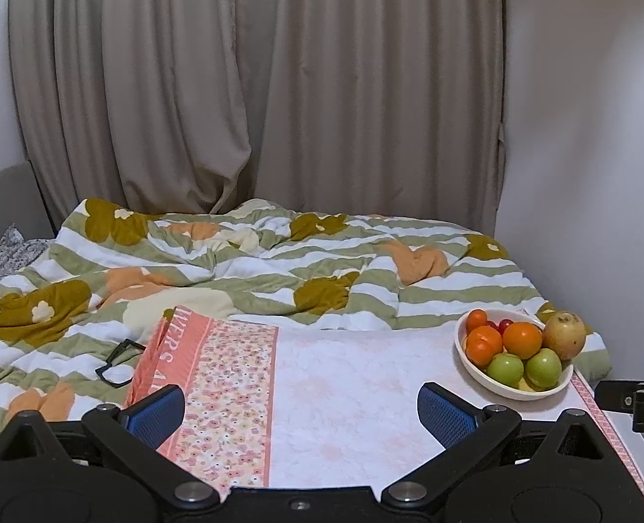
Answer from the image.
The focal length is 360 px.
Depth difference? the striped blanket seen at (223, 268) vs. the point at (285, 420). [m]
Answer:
0.671
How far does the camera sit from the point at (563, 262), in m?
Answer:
1.073
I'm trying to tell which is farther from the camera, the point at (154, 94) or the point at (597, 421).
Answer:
point at (154, 94)
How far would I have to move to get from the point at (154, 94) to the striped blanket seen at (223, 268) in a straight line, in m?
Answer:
0.794
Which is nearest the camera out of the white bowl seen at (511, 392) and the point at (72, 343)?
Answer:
white bowl seen at (511, 392)
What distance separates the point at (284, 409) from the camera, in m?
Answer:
0.412
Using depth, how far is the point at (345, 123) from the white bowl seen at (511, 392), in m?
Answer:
1.322
